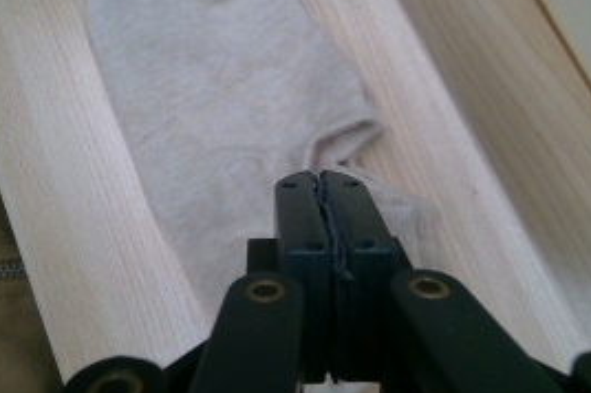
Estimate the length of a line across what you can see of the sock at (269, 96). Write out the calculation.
Real size ≈ 8.9 cm
Opposite edges: (132, 159), (349, 60)
Size in the image = sqrt((349 - 132)^2 + (159 - 60)^2) = 239 px
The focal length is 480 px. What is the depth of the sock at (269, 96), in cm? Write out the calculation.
Depth = focal length * real size / size in the image = 480 * 8.9 / 239 = 17.9 cm
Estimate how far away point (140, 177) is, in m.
0.178
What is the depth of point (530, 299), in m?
0.161
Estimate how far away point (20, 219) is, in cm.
18.0
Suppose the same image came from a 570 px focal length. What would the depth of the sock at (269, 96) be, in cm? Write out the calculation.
Depth = focal length * real size / size in the image = 570 * 8.9 / 239 = 21.2 cm
